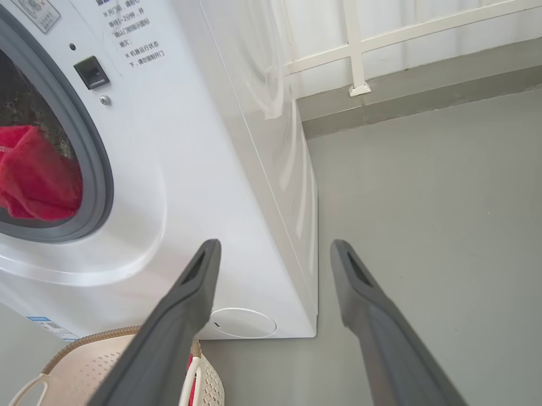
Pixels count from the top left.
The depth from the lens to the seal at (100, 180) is 313mm.
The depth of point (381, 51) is 1127mm.
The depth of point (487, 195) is 626mm.
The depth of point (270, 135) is 376mm.
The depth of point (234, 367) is 485mm.
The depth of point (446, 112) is 961mm.
